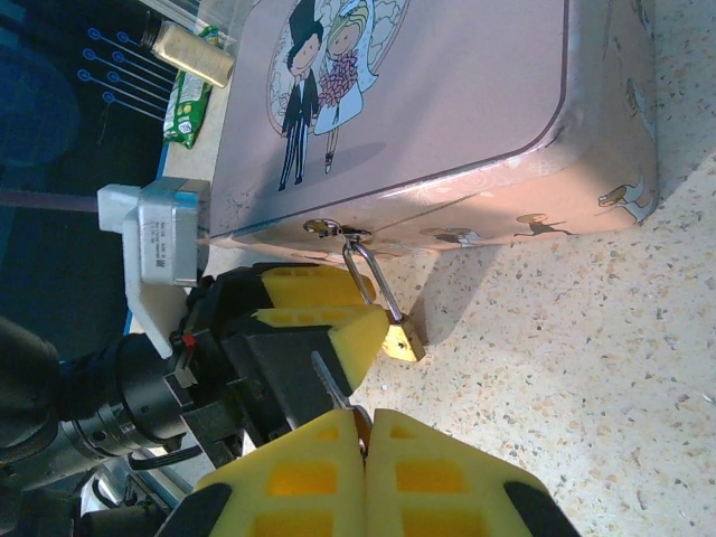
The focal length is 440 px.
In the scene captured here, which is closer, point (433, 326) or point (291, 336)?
point (291, 336)

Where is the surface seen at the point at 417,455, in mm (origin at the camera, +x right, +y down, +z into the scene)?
(9, 30, 71)

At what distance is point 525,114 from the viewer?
5.03 inches

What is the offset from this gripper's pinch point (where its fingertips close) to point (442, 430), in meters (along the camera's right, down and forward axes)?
(0.041, 0.047, 0.132)

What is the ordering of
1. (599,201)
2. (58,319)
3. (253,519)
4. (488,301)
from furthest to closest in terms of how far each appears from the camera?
(58,319) > (488,301) > (599,201) > (253,519)

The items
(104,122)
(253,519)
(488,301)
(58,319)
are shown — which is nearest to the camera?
(253,519)

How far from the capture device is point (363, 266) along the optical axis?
299 millimetres

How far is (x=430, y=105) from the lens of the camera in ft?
0.52

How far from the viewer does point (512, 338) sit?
0.21 meters

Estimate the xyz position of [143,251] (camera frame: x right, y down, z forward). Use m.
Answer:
(-0.092, -0.009, 0.186)

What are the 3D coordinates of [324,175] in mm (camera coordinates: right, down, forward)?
(-16, -45, 200)

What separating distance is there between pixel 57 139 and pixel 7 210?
132 millimetres

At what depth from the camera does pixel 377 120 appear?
0.589ft

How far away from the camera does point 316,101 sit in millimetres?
220

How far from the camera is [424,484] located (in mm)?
72

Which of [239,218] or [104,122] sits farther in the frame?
[104,122]

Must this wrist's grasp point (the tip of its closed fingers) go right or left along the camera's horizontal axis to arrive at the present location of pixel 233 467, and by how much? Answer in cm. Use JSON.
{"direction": "left", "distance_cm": 2.1}

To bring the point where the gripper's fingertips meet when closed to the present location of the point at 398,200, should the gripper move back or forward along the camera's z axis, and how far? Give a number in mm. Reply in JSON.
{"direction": "forward", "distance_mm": 77}

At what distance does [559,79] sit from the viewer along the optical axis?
0.399 ft

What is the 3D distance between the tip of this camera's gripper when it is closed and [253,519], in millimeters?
39

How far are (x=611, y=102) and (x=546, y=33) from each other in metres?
0.03

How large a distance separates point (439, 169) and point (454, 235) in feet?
0.23

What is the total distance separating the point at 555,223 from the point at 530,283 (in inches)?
1.49

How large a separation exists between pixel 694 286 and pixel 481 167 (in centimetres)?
9.6

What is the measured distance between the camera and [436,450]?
7.2 centimetres

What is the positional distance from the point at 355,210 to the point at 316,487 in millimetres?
130

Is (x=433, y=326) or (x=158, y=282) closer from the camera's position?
(x=158, y=282)
